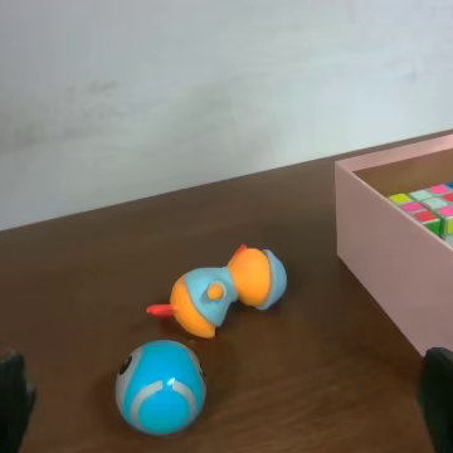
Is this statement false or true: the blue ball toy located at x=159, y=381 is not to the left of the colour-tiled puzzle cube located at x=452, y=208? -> false
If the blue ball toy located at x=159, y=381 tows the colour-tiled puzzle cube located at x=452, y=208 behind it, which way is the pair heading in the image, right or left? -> left
